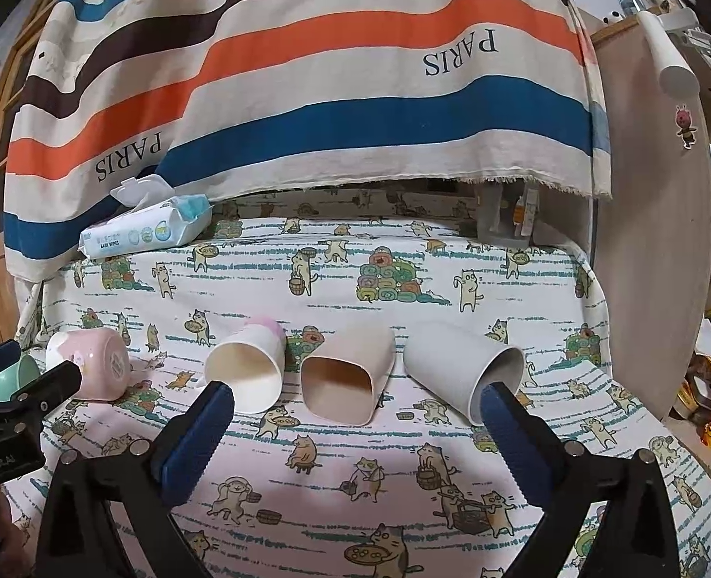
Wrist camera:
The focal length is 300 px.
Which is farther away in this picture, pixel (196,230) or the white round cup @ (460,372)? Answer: pixel (196,230)
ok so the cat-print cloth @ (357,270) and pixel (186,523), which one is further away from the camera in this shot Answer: the cat-print cloth @ (357,270)
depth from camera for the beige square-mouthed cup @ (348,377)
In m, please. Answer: 0.315 m
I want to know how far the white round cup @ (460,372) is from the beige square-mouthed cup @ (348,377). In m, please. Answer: 0.125 m
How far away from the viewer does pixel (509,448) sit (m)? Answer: 0.077 m
